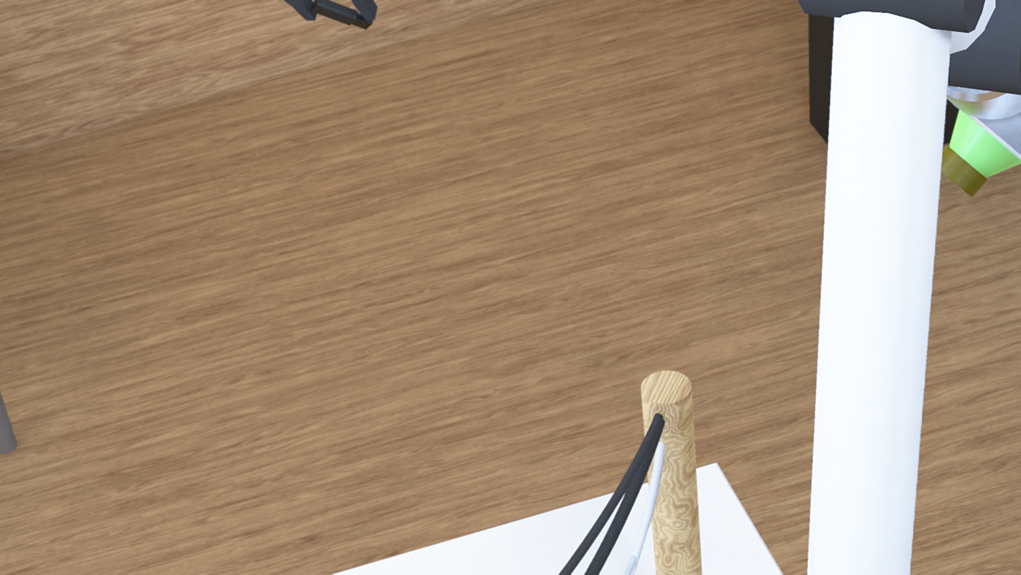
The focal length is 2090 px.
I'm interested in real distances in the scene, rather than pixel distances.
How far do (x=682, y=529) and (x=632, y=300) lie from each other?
1.70m

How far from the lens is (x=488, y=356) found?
2.88m

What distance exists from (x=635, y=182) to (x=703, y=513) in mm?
1740

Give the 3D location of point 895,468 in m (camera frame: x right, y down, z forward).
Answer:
(0.161, 0.076, 0.874)

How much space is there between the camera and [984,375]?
2749 millimetres

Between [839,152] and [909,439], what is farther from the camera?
[909,439]

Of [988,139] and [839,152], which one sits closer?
[839,152]

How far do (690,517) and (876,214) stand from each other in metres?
0.47

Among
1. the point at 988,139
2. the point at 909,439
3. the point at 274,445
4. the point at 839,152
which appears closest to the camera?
the point at 839,152

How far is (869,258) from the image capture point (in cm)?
82.6

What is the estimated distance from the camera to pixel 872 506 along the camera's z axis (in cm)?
88.0

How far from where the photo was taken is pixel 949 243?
297.8 centimetres

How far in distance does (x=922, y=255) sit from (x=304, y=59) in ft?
9.04

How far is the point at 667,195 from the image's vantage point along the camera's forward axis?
3135mm

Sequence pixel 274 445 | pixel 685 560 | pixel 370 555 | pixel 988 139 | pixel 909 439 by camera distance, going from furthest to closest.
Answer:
pixel 274 445 → pixel 370 555 → pixel 685 560 → pixel 988 139 → pixel 909 439

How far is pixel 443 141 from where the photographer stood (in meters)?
3.31

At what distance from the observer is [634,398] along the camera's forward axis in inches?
109.54

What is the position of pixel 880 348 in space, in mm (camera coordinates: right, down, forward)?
(149, 25, 844)

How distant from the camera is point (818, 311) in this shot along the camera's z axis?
2.89m

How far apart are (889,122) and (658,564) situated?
0.54 m

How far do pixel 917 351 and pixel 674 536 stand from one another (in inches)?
16.83

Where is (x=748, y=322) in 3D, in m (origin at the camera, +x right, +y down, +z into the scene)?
(0.328, 0.048, 2.883)
